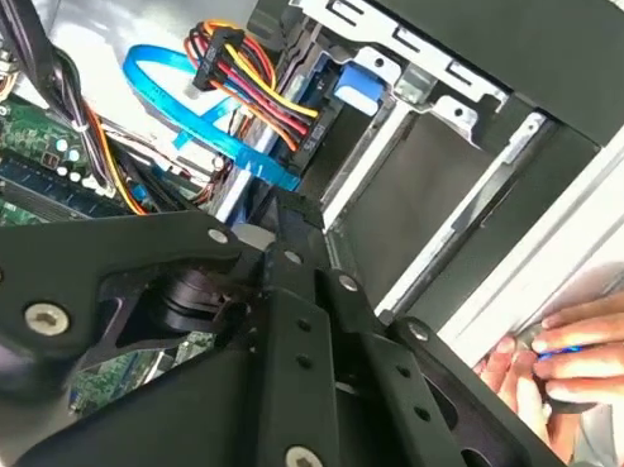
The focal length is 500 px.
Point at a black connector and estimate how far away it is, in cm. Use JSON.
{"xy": [209, 71], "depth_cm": 18.9}
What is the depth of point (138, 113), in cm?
34.4
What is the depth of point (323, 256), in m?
0.139
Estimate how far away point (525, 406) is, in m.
0.393
